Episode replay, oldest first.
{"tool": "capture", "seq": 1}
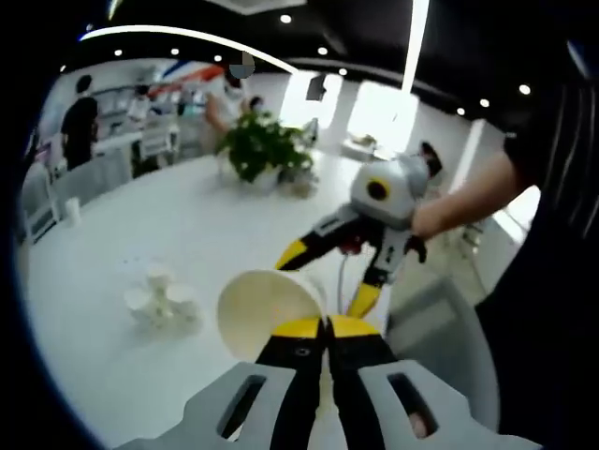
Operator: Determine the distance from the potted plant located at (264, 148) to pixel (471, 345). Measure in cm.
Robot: approx. 77.3 centimetres
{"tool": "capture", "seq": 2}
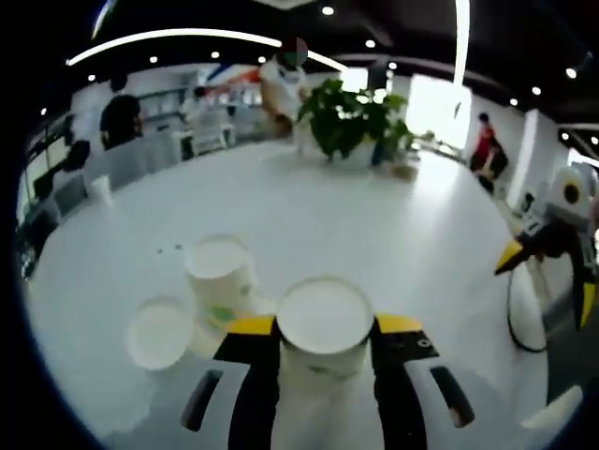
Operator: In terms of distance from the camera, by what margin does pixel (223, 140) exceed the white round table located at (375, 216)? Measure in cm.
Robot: approx. 184.4 centimetres
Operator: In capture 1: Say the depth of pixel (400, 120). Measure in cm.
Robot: approx. 404.4 centimetres
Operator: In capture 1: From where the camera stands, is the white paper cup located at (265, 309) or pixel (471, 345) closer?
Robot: the white paper cup located at (265, 309)
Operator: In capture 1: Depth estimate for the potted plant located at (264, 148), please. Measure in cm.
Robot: approx. 63.6 centimetres
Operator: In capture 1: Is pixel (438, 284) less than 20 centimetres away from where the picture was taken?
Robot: no
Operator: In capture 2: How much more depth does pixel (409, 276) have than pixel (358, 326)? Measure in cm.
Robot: approx. 15.2 centimetres
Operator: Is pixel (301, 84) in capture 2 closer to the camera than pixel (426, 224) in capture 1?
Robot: no
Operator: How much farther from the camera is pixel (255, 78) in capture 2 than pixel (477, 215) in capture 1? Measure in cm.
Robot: 334.7 centimetres
